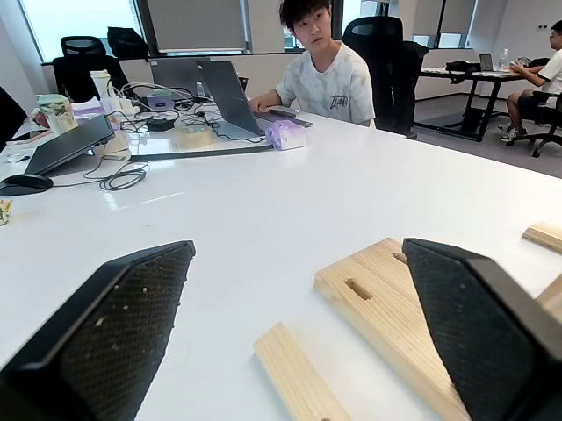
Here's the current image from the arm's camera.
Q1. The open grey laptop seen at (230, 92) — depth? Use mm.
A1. 894 millimetres

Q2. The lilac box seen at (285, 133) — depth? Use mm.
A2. 770 millimetres

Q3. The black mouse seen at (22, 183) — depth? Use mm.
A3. 559 millimetres

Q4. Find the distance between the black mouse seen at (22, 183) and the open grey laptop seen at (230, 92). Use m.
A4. 0.61 metres

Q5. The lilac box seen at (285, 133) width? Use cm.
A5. 8 centimetres

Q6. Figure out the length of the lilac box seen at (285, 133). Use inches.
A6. 5 inches

